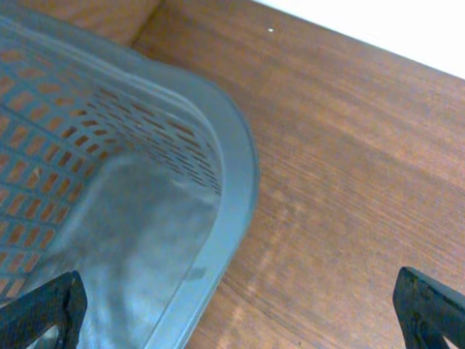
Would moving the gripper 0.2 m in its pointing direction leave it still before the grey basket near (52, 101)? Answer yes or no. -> Yes.
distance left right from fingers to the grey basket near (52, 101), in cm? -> Left 21.0 cm.
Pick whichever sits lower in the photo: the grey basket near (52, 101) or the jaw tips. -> The jaw tips.
